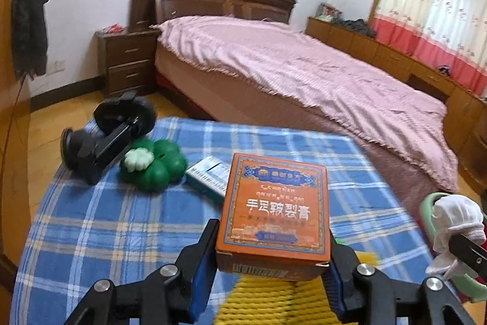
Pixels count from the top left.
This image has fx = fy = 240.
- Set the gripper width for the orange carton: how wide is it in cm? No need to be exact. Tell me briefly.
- Roughly 4 cm.
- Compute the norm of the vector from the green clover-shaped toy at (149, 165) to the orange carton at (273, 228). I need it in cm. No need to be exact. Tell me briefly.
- ~24 cm
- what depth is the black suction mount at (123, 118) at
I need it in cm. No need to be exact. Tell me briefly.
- 31 cm from the camera.
